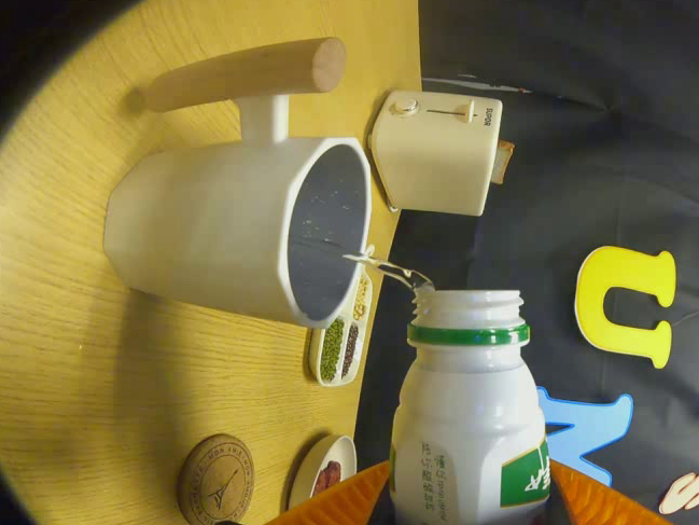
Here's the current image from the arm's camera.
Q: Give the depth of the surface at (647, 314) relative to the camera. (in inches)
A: 22.2 inches.
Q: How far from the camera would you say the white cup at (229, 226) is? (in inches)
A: 3.6 inches.
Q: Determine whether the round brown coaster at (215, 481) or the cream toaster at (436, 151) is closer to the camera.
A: The round brown coaster.
